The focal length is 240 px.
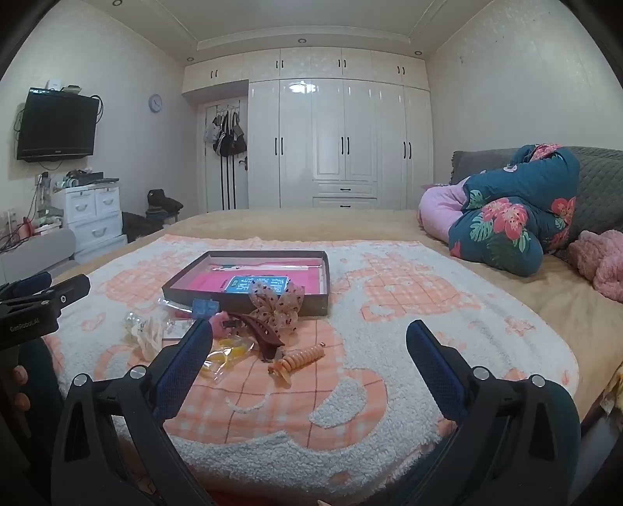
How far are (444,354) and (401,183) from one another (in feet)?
10.039

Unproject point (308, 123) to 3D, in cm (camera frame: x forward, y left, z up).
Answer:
(259.5, 0.0, 160.0)

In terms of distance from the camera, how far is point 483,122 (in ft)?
4.913

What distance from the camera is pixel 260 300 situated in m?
0.351

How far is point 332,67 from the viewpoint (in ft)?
7.651

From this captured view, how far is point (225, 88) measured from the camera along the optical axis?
100.40 inches

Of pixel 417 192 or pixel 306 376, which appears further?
pixel 417 192

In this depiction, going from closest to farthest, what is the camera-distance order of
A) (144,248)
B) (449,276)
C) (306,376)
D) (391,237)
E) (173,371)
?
(173,371), (306,376), (449,276), (144,248), (391,237)

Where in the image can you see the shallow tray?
(325,288)

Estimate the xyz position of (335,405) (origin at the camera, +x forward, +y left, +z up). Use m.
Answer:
(0.199, -0.025, -0.146)

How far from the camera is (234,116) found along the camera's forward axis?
9.782 ft

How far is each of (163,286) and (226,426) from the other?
303 mm

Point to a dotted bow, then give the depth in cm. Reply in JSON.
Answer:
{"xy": [278, 306], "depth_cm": 33.5}

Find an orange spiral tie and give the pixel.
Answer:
(302, 358)

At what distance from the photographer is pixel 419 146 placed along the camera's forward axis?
102.70 inches

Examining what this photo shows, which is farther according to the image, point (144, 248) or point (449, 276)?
point (144, 248)

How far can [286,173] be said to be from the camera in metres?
2.780

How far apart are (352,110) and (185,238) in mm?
2595

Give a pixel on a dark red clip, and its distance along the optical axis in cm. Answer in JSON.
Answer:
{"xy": [263, 335], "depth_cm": 27.7}

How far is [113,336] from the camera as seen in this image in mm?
263

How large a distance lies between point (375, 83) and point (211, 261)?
3.060 m
